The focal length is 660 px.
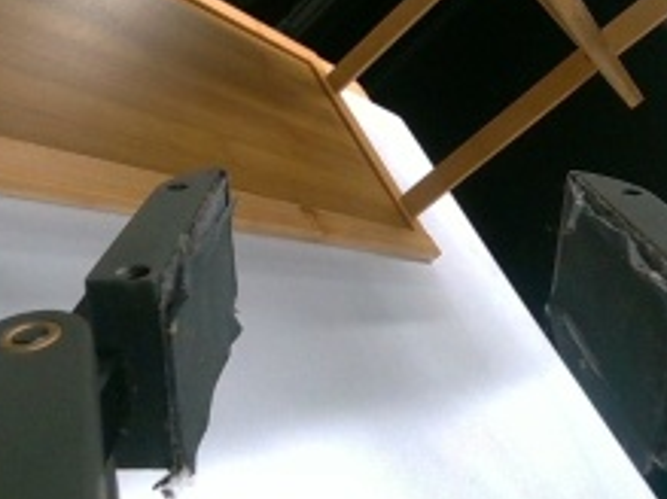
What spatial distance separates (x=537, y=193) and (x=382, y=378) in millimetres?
1092

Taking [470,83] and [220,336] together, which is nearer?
[220,336]

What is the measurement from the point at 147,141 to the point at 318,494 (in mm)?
176

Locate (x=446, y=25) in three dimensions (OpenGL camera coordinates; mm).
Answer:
(273, 540, -1572)

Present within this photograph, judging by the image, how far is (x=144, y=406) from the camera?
0.085 metres

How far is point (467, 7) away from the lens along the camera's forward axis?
1543mm

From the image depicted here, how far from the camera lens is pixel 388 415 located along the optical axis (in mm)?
332

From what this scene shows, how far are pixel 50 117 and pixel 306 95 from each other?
275 mm

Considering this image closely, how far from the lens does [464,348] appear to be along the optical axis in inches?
18.05

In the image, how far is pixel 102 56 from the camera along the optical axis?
1.080 feet

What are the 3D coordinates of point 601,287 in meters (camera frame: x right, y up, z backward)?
(0.039, -0.006, -0.095)

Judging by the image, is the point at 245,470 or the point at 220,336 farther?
the point at 245,470

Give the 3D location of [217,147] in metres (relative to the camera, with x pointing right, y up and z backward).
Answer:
(-0.063, 0.056, -0.362)

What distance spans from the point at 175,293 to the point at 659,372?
0.200ft

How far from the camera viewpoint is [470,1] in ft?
5.040

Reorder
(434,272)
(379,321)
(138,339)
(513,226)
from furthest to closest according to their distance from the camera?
(513,226)
(434,272)
(379,321)
(138,339)

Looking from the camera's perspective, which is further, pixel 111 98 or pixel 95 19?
pixel 95 19

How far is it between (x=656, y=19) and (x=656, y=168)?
2.885 ft

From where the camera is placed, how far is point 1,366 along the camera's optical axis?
0.230ft

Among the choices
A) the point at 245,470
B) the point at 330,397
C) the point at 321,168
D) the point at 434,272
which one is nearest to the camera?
the point at 245,470

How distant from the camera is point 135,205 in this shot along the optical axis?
27.4 cm

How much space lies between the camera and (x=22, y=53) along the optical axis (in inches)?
11.15

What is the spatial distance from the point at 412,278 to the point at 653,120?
0.973 m
